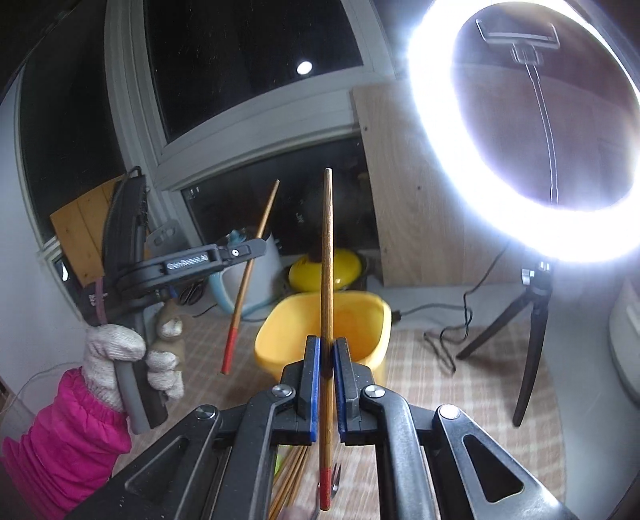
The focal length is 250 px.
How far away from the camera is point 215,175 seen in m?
0.606

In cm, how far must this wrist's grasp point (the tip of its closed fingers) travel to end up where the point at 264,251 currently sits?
14.4

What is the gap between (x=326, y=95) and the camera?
1.263 ft

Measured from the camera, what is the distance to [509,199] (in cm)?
16.7

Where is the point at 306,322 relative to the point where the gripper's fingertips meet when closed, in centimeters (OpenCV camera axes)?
(-2.2, 2.3, 19.8)

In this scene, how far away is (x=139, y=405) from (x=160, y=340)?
6.4cm

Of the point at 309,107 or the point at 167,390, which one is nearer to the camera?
the point at 167,390

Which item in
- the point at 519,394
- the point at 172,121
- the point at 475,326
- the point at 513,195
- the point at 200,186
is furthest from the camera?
the point at 200,186

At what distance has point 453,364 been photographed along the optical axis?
31.9cm

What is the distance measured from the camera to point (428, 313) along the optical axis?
16.84 inches

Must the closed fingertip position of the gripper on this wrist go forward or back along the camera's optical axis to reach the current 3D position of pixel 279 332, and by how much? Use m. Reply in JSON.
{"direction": "forward", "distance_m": 0.172}

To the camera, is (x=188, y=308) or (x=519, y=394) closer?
(x=519, y=394)

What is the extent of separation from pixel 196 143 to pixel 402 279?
61.1cm

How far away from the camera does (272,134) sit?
18.06 inches

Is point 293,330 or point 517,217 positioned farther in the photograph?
point 293,330

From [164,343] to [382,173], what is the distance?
425 mm

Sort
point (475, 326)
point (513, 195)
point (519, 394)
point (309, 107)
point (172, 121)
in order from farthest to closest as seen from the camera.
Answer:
point (172, 121), point (309, 107), point (475, 326), point (519, 394), point (513, 195)

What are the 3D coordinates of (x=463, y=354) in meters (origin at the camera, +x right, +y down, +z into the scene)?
(0.214, 0.116, 0.317)

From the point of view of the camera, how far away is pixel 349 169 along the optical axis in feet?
1.740

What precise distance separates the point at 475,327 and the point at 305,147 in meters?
0.522

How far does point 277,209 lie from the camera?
2.106 ft

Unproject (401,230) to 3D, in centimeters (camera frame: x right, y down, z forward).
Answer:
(15.3, -9.2, 45.7)

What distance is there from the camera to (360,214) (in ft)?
1.933

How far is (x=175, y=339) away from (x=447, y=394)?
0.336m

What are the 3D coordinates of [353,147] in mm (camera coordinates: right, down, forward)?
(69, -292, 494)

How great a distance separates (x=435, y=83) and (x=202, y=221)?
2.522 ft

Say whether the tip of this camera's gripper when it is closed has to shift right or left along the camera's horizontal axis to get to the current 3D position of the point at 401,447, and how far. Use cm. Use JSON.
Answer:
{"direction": "right", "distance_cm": 2.0}
